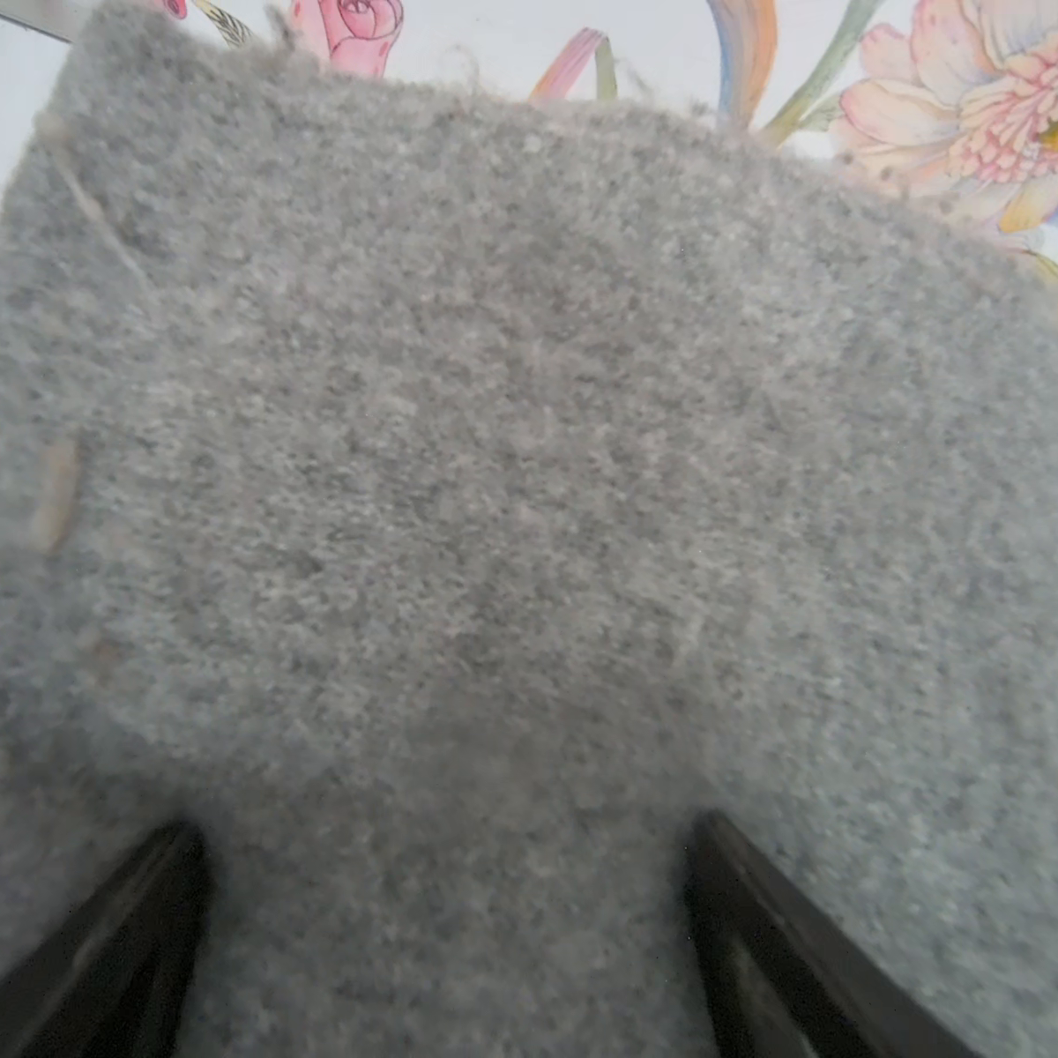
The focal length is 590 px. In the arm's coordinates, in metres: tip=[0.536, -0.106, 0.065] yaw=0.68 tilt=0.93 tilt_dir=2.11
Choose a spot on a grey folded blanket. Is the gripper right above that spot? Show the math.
Grey folded blanket: at (480, 459)
Going straight down, the gripper lands at: (450, 852)
Gap right in the picture ≈ 0.002 m
Gap up in the picture ≈ 0.060 m
Picture right, in the arm's axes = (cos(yaw), sin(yaw)) = (cos(0.68), sin(0.68)) = (0.778, 0.629)
Picture up, in the arm's axes = (-sin(yaw), cos(yaw)) = (-0.629, 0.778)
Move = gap right × picture right + gap up × picture up = 0.002 × (0.778, 0.629) + 0.060 × (-0.629, 0.778) = (-0.036, 0.048) m
Target = tip + move = (0.536, -0.106) + (-0.036, 0.048) = (0.500, -0.058) m
Length of the move = √((-0.036)² + 0.048²) = 0.060 m
Lined up (within 0.02 m)? 0.060 ≥ 0.02, so no
